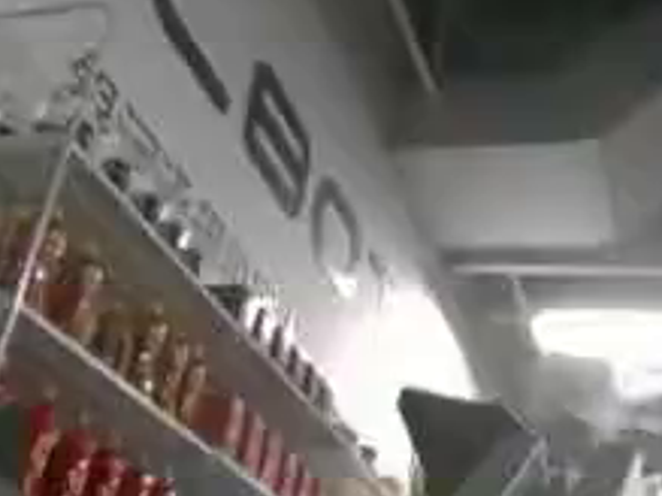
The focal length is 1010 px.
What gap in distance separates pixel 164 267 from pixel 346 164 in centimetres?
238.3

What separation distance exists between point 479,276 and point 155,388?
14.763 ft

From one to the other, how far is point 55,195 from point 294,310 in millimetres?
2088

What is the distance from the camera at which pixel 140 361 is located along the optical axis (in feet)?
7.314

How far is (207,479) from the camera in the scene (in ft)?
8.439

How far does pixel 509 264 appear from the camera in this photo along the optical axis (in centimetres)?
592.7

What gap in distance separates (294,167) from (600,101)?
68.99 inches

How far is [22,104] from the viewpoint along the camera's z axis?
197.2 cm

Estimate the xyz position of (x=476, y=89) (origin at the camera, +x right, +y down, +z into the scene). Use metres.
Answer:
(0.709, -0.803, 5.170)

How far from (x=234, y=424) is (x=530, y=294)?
4325mm

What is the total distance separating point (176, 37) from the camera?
9.825 ft

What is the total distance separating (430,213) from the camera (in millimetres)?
5576

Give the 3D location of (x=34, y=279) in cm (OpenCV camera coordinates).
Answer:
(-56.1, 6.1, 184.2)

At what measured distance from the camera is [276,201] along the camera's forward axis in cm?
376.4

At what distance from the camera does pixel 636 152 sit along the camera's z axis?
5020 mm

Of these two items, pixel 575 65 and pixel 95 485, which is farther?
pixel 575 65

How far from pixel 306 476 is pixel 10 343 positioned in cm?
164.3

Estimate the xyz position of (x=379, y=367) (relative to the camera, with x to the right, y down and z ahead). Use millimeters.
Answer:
(210, 564, 4934)

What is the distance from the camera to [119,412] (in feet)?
6.930
